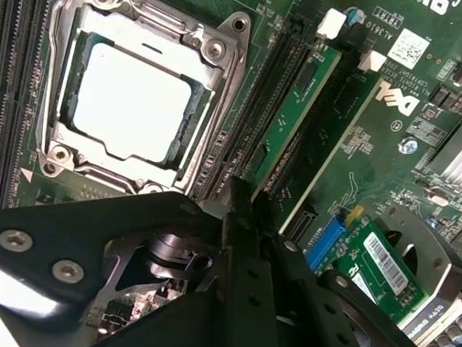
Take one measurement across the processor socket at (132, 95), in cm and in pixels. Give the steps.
Real size ≈ 7.7 cm
Edge pixels: (48, 84), (226, 108)
Apparent size = √((226 - 48)² + (108 - 84)²) = 180 px
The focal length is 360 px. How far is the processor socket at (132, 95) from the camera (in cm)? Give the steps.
Distance from the camera = focal length × real size / apparent size = 360 × 7.7 / 180 = 15.4 cm
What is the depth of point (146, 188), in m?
0.175
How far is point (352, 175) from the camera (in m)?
0.175
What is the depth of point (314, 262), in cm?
18.9
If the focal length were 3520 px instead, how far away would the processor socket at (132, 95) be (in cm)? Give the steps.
Distance from the camera = focal length × real size / apparent size = 3520 × 7.7 / 180 = 150.6 cm
